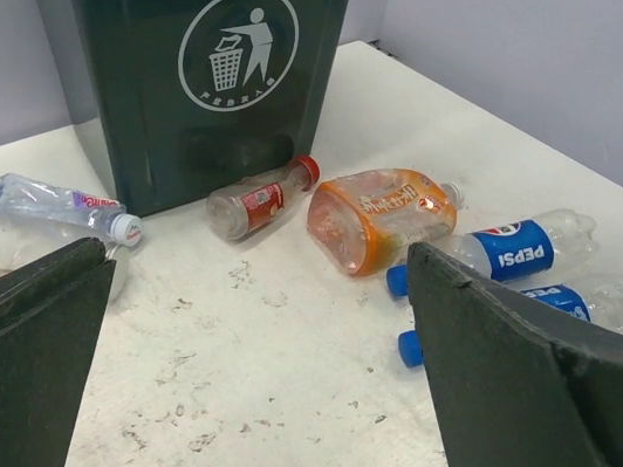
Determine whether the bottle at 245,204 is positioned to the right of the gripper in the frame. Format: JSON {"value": false}
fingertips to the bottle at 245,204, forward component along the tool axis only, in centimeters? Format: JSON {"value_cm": 24.1}
